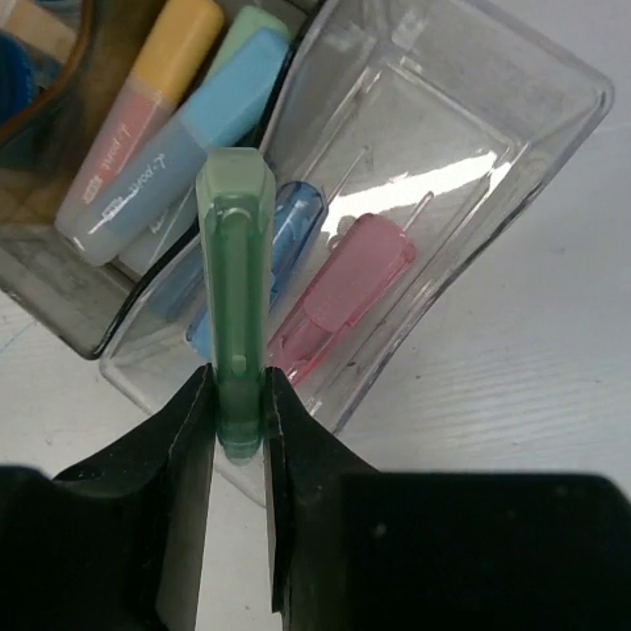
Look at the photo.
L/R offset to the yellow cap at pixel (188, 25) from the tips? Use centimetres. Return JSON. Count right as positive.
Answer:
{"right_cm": -2.4}
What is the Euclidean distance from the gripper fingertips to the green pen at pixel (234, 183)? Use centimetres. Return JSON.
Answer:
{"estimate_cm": 7.5}
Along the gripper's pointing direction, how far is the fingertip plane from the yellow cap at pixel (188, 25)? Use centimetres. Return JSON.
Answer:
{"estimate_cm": 13.8}
